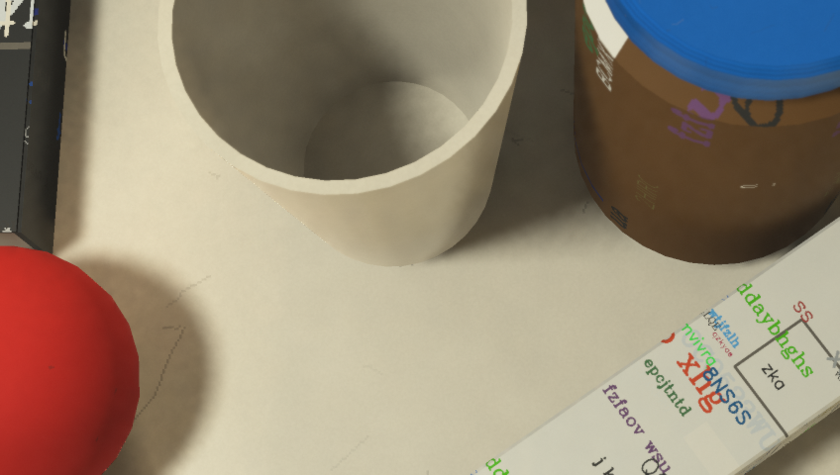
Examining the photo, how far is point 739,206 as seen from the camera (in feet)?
1.21

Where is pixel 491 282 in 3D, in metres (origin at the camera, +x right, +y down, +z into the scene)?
(0.019, 0.012, 0.431)

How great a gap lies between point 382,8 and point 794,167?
116mm

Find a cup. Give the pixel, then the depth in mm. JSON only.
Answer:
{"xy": [353, 109], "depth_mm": 442}

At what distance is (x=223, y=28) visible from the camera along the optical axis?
0.37m

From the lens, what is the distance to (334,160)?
0.44m

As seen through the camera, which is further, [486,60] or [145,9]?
[145,9]

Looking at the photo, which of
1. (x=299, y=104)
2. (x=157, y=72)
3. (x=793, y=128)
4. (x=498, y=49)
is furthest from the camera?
(x=157, y=72)

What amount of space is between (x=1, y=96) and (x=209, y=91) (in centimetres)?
9.2

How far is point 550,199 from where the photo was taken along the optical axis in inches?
17.13

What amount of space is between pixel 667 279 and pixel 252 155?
4.69 inches

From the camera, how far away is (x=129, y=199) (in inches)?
17.54

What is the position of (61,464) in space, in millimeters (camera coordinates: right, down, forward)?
(-84, 53, 382)

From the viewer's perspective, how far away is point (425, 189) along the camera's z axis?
343 millimetres

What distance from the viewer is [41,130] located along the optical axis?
1.425ft

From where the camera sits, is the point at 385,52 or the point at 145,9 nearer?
the point at 385,52

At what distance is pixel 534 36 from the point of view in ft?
1.47
